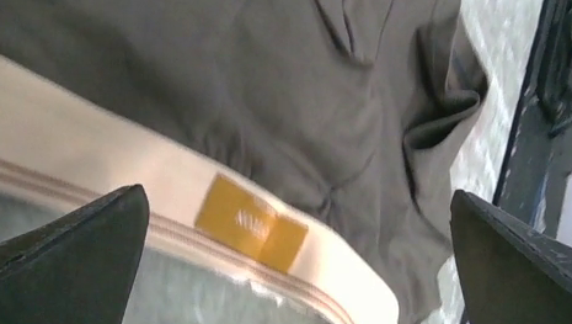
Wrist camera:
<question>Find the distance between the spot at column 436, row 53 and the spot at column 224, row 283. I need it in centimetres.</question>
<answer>~18.4 cm.</answer>
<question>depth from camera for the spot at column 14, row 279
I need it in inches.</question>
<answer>~3.5 in.</answer>
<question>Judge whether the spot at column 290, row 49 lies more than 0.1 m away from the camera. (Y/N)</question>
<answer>Y.</answer>
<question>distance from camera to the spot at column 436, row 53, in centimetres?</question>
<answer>~31.2 cm.</answer>
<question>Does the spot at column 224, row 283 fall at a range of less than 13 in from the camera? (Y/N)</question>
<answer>Y.</answer>
